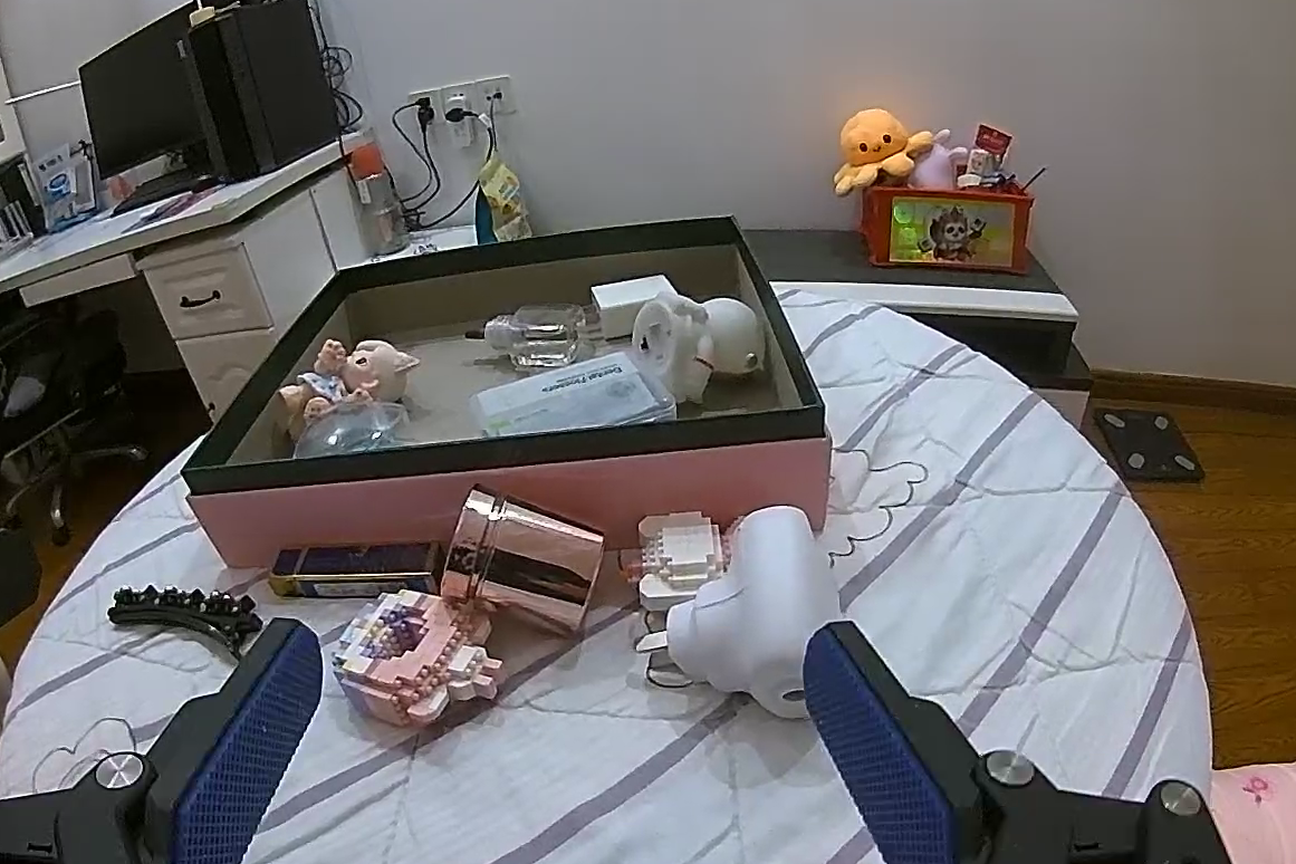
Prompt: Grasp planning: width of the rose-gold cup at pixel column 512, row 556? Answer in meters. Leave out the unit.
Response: 0.037

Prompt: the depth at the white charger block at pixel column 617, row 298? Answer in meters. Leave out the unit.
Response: 0.418

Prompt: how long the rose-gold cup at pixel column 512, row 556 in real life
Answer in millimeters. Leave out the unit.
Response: 52

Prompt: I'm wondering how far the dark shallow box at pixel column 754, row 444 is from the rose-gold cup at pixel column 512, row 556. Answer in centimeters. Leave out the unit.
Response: 9.7

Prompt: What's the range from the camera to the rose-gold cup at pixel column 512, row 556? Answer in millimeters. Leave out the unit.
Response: 236

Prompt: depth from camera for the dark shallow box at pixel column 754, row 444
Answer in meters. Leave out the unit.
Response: 0.250

